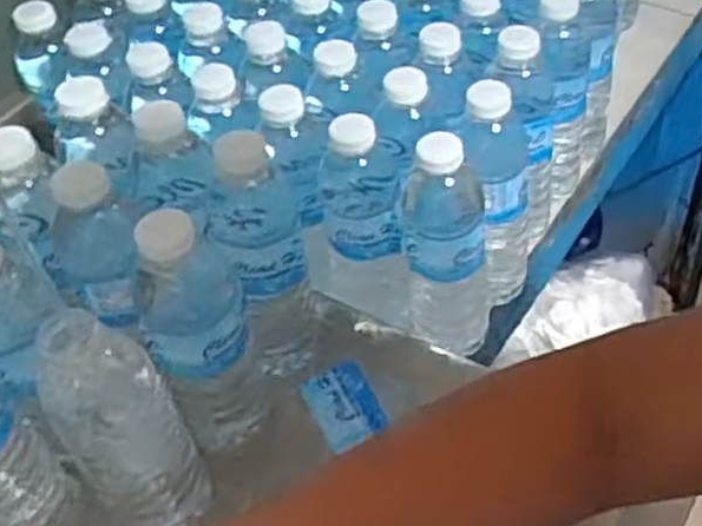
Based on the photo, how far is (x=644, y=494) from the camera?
1.330ft

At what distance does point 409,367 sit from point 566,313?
0.416 metres

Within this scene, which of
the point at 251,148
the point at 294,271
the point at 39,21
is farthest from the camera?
the point at 39,21

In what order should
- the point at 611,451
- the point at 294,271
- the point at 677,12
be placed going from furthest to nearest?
the point at 677,12 > the point at 294,271 > the point at 611,451

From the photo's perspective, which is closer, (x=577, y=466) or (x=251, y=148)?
(x=577, y=466)

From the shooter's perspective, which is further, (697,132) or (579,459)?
(697,132)

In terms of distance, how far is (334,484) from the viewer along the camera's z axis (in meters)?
0.388

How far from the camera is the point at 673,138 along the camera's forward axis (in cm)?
147.2

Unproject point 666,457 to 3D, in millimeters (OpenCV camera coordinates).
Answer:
(139, 86, 383)

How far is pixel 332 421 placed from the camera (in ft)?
2.142

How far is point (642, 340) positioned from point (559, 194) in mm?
416

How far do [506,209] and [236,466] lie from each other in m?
0.269

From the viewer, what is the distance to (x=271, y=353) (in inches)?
26.45

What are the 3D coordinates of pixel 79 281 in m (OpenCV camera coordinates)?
(-0.165, 0.011, 0.567)

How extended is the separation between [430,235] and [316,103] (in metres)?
0.174

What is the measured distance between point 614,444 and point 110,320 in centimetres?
33.3

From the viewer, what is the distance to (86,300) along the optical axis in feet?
1.884

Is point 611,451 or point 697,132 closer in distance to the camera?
point 611,451

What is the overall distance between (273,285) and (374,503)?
23.3cm

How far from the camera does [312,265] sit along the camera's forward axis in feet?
2.342

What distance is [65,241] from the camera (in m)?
0.557

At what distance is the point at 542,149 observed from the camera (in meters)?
0.700

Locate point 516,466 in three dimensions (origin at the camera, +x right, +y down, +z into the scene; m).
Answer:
(0.075, 0.092, 0.400)
